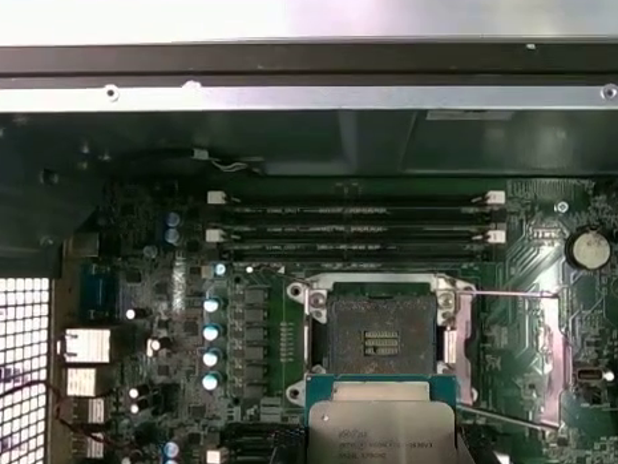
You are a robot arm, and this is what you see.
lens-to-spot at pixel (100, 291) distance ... 296 mm
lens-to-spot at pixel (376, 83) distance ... 144 mm
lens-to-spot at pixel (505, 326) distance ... 278 mm
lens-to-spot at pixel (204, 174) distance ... 296 mm
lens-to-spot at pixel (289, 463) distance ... 132 mm
